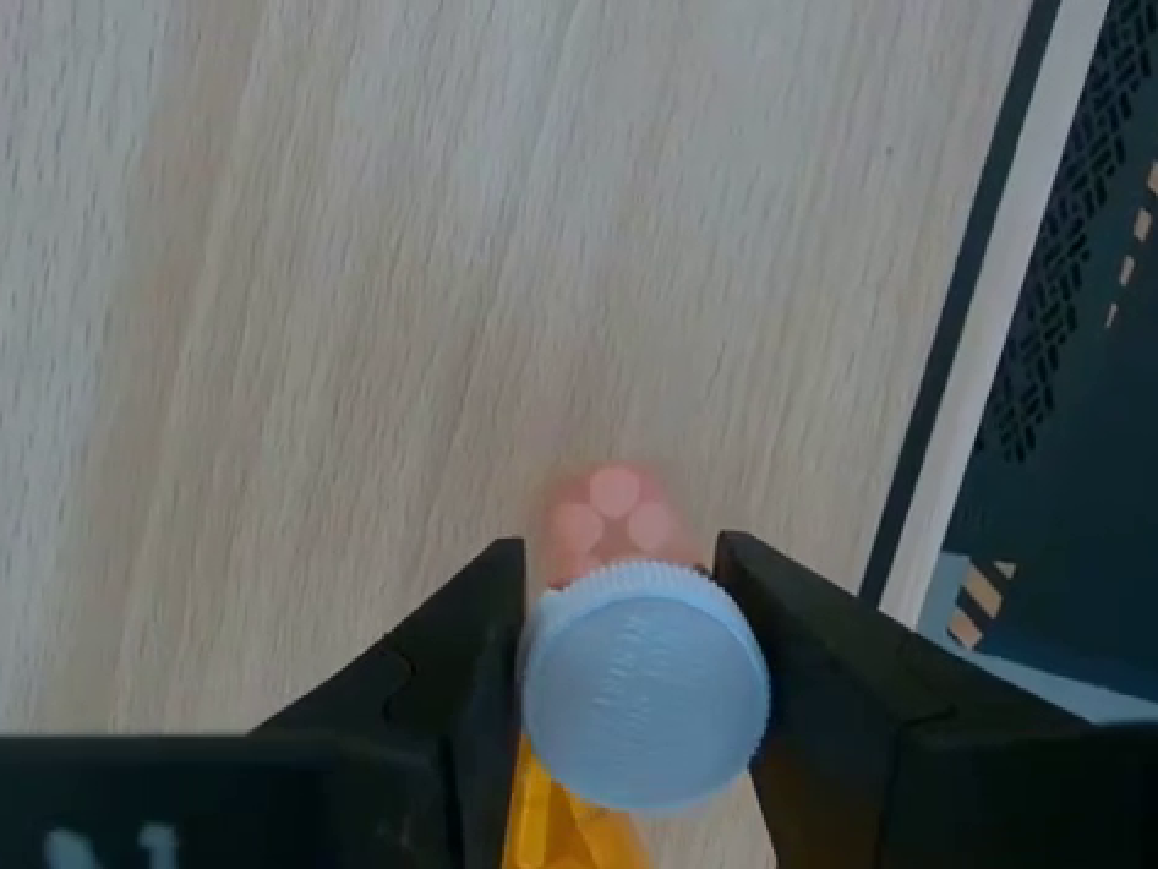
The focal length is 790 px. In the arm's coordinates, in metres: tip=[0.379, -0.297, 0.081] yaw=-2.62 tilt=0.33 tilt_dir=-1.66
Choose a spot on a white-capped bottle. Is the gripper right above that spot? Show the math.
White-capped bottle: at (647, 689)
Spot straight below the gripper: (618, 569)
Gap right in the picture ≈ -0.006 m (measured parallel to the ground, though from here the point appears right of the landing spot)
Gap up in the picture ≈ -0.005 m
Picture right, in the arm's axes = (cos(yaw), sin(yaw)) = (cos(-2.62), sin(-2.62)) = (-0.867, -0.498)
Picture up, in the arm's axes = (-sin(yaw), cos(yaw)) = (0.498, -0.867)
Move = gap right × picture right + gap up × picture up = -0.006 × (-0.867, -0.498) + (-0.005) × (0.498, -0.867) = (0.003, 0.007) m
Goal = tip + move = (0.379, -0.297) + (0.003, 0.007) = (0.382, -0.290) m
Distance to move = √(0.003² + 0.007²) = 0.008 m
Lined up (within 0.02 m)? 0.008 < 0.02, so yes
